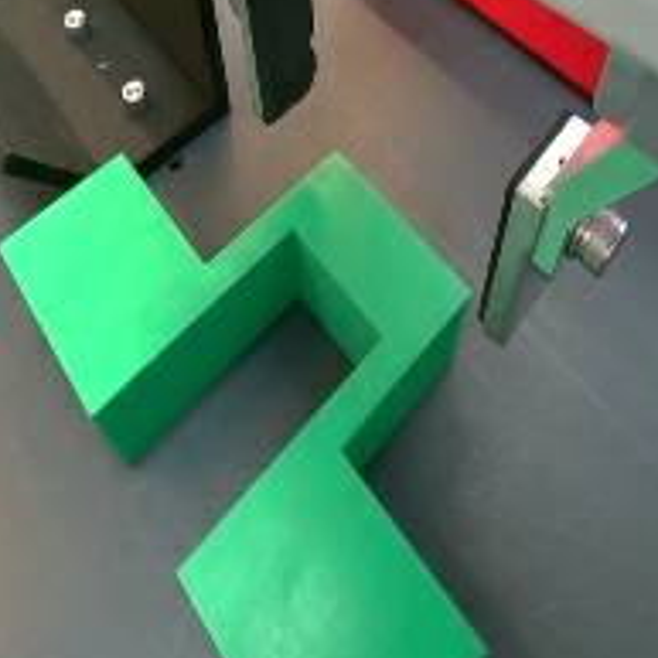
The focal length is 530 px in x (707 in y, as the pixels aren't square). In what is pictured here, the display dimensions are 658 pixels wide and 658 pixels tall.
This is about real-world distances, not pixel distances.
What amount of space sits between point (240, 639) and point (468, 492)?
7.8cm

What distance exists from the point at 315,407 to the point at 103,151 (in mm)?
119

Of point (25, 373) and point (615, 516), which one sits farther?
point (25, 373)

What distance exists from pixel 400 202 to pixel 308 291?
0.052 metres

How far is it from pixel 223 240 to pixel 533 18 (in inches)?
6.19

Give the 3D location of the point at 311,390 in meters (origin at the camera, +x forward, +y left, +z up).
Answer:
(0.181, 0.005, -0.015)

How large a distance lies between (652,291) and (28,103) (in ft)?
0.805

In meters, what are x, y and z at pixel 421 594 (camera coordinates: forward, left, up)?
(0.127, -0.022, -0.047)

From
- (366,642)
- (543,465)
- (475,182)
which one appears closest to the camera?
(366,642)

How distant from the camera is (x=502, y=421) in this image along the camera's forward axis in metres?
0.174

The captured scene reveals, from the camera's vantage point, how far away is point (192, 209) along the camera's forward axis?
21.2 centimetres

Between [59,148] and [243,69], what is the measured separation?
0.084 m

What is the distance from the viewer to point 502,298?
127 millimetres

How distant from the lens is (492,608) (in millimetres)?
153

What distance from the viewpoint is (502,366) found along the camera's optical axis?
7.16 inches

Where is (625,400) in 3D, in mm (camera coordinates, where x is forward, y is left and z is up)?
(176, -101, -18)

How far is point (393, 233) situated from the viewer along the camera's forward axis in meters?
0.168

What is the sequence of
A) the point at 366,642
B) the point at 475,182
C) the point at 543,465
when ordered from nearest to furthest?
the point at 366,642, the point at 543,465, the point at 475,182

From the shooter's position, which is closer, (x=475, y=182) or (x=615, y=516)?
(x=615, y=516)

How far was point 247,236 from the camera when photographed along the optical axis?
168 mm

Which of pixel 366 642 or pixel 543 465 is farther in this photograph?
pixel 543 465

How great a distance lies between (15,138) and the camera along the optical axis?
0.183 meters

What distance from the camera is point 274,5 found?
15.1 centimetres
